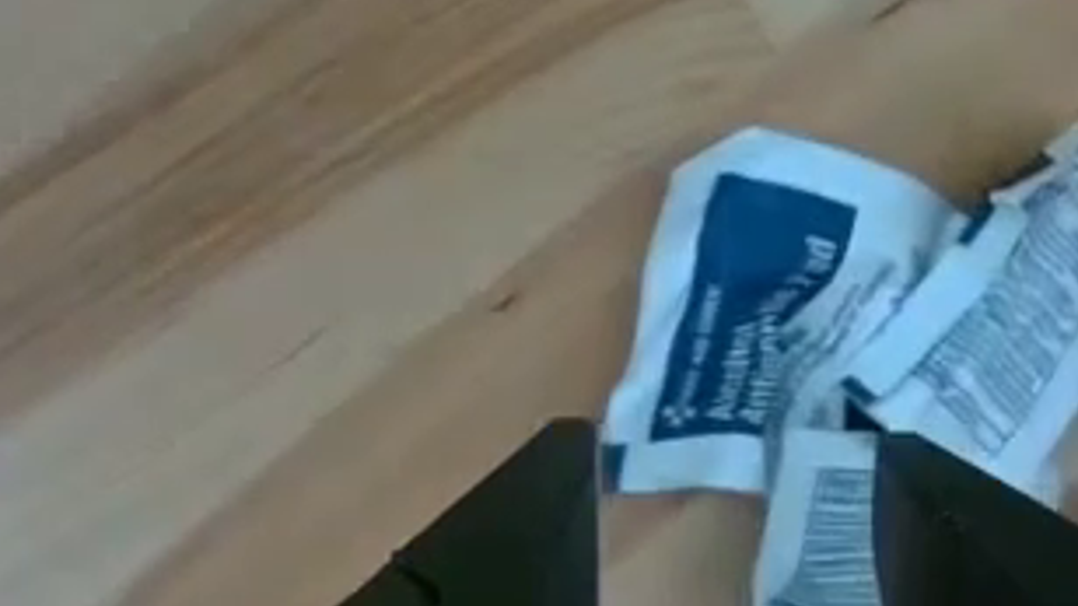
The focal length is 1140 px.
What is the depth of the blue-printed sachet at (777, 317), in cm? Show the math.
True size ≈ 4.9 cm
Opposite edges: (731, 492), (824, 144)
Size in the image = √((824 − 731)² + (492 − 144)²) = 360 px
Distance from the camera = focal length × true size / size in the image = 1140 × 4.9 / 360 = 15.5 cm
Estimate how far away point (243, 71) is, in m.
0.12
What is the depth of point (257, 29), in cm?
11.9
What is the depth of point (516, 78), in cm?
12.8
